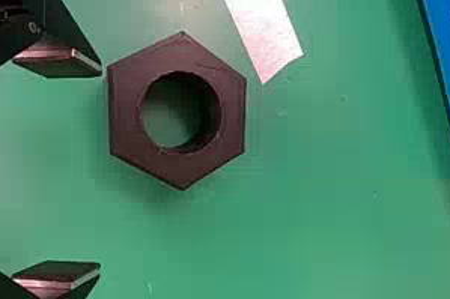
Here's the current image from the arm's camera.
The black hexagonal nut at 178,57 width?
I'd estimate 8.3 cm.
